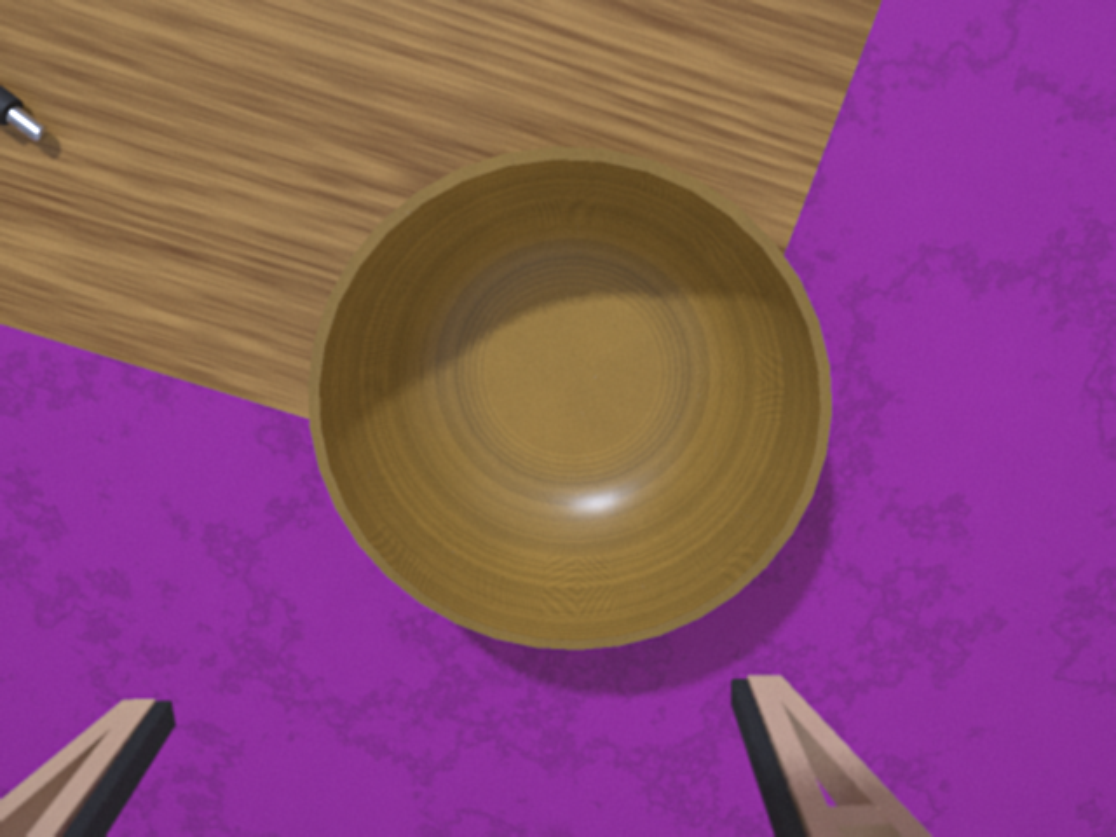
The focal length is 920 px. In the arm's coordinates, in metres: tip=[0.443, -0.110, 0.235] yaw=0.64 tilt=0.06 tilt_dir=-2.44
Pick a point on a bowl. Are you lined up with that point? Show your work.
Bowl: at (569, 398)
Spot straight below the gripper: (535, 382)
Offset right in the image ≈ 0.010 m
Offset up in the image ≈ -0.005 m
Image right, in the arm's axes = (cos(yaw), sin(yaw)) = (cos(0.64), sin(0.64)) = (0.802, 0.597)
Image up, in the arm's axes = (-sin(yaw), cos(yaw)) = (-0.597, 0.802)
Move = offset right × image right + offset up × image up = 0.010 × (0.802, 0.597) + (-0.005) × (-0.597, 0.802) = (0.011, 0.002) m
New position = tip + move = (0.443, -0.110) + (0.011, 0.002) = (0.454, -0.108) m
Distance to move = √(0.011² + 0.002²) = 0.011 m
Lined up (within 0.02 m)? 0.011 < 0.02, so yes
